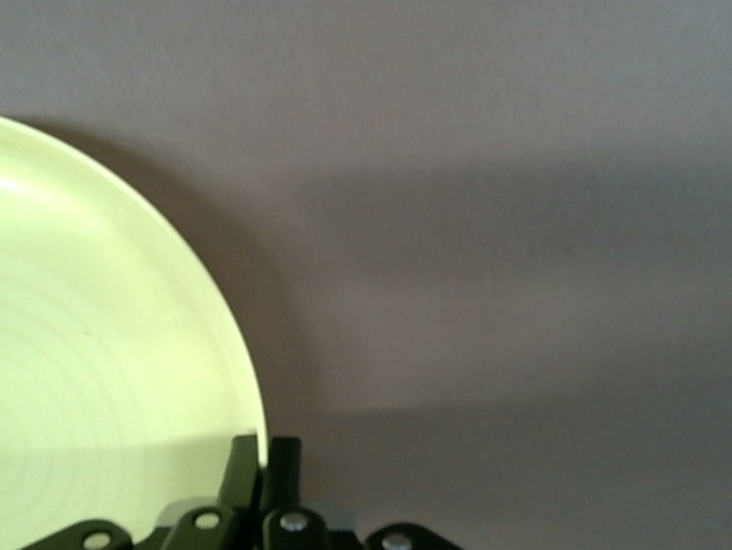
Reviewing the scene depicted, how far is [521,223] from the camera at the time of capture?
0.171 meters

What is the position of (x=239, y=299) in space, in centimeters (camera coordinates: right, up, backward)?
(-3.5, -0.7, -16.9)

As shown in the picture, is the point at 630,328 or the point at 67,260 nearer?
the point at 67,260

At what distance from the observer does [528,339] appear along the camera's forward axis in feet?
0.584

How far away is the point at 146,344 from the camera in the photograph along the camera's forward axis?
16.1 cm

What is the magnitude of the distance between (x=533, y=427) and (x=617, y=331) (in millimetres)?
35

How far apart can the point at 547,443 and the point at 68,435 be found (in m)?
0.133

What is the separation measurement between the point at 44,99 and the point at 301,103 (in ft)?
0.219

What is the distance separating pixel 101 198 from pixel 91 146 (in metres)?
0.020

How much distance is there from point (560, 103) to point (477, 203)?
0.033 meters

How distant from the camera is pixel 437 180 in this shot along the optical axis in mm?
167

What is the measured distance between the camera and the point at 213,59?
6.13 inches

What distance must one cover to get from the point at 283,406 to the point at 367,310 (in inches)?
1.42

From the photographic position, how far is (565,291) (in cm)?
17.6

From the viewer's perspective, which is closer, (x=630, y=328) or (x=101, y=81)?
(x=101, y=81)

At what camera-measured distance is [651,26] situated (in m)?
0.163

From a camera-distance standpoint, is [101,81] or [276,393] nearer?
[101,81]

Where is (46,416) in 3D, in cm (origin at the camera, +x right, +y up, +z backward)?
(-8.7, -3.8, -16.5)

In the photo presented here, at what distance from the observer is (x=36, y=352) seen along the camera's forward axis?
161 mm

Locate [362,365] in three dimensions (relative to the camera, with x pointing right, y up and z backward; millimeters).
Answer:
(-1, -25, -176)

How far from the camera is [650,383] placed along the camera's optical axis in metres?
0.183
